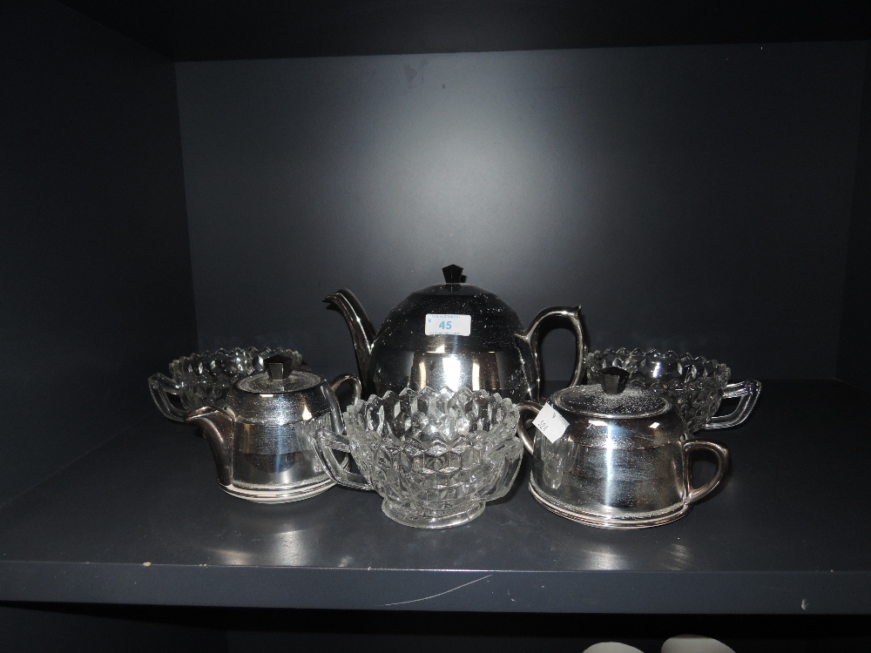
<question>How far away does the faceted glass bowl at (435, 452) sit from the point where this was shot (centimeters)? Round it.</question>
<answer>About 52 cm.</answer>
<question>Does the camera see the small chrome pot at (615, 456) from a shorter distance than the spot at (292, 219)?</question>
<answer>Yep.</answer>
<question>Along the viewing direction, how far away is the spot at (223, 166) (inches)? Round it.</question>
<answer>About 34 in.</answer>
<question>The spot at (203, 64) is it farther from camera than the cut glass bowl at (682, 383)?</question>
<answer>Yep.</answer>
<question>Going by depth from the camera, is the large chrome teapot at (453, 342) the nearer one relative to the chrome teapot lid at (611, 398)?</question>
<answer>Nope.</answer>
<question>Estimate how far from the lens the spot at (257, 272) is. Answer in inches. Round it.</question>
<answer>About 35 in.</answer>
